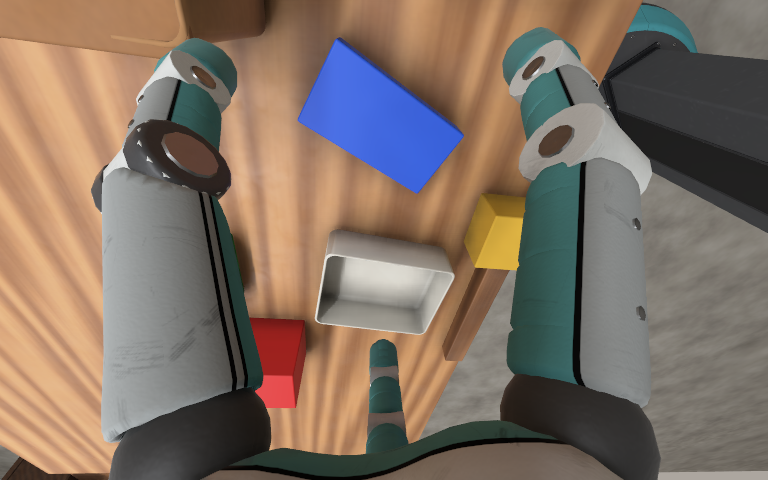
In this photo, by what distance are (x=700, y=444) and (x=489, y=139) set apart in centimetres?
537.2

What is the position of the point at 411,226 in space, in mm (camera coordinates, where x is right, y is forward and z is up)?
(33, 354, 16)

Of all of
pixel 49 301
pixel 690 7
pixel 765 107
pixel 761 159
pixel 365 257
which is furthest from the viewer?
pixel 690 7

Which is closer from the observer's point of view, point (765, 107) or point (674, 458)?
point (765, 107)

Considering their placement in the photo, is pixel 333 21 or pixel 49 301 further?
pixel 49 301

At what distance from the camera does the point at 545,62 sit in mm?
76

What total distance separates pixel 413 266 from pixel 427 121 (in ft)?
0.495

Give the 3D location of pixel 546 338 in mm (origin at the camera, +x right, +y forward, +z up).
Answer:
(24, 43, -14)

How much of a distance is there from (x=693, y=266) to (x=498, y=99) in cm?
213.6

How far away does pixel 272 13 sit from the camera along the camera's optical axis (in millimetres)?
228

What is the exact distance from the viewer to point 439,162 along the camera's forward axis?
10.84 inches

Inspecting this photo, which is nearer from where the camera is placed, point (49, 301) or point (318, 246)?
point (318, 246)

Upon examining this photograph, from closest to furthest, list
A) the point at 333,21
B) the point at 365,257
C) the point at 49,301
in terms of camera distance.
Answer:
the point at 333,21
the point at 365,257
the point at 49,301

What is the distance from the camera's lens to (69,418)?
60.2 cm

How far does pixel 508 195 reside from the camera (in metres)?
0.335

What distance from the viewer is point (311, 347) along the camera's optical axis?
1.616 feet

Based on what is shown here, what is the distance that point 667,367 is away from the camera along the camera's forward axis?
2303mm

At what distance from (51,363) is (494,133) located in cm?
75.6

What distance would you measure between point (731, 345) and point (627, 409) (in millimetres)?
3373

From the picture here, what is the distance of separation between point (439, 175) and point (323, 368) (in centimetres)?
40.9

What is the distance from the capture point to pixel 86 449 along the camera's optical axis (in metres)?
0.696

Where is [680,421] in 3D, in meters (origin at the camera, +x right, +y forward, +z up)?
(3.009, 2.977, -1.842)

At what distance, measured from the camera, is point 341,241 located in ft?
1.082
